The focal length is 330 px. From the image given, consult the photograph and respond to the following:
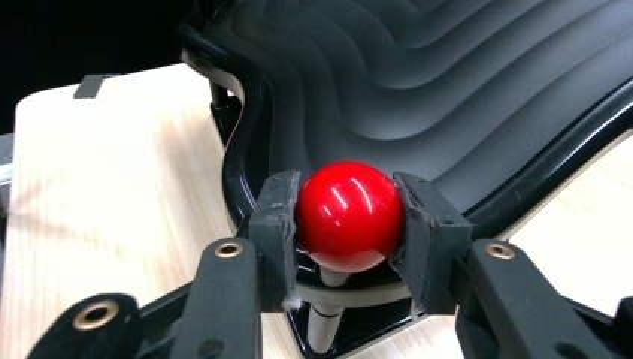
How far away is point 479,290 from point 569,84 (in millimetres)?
85

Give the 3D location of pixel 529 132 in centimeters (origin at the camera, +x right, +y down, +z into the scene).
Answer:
(6.7, -1.5, 10.2)

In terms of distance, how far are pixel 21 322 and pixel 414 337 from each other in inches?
9.46

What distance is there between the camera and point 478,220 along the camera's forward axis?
93mm

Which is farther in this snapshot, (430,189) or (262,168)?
(262,168)

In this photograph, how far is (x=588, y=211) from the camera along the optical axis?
281 mm

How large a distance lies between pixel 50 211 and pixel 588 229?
433 millimetres

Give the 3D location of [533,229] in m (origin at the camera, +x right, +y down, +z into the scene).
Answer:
(0.179, 0.041, 0.265)

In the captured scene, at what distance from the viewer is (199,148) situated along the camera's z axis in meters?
0.303

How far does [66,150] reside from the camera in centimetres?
29.2

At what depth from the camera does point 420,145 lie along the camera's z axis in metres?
0.126

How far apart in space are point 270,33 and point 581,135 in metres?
0.185

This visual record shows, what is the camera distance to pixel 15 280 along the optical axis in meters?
0.212

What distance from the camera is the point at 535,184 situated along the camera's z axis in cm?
9.3

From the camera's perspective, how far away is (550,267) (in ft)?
0.794

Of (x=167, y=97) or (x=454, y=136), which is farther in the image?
(x=167, y=97)

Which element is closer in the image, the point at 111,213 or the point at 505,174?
the point at 505,174

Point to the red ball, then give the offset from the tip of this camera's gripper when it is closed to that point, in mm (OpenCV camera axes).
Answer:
[348,216], offset (-1, 3, -32)
